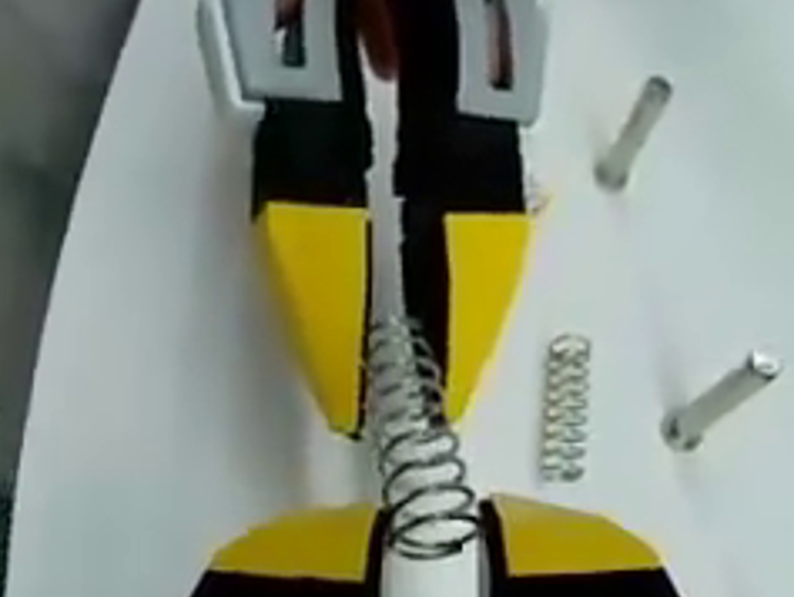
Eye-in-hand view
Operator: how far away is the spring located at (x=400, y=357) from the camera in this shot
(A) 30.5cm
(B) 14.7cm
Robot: B
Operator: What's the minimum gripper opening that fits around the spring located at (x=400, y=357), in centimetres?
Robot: 1.7cm
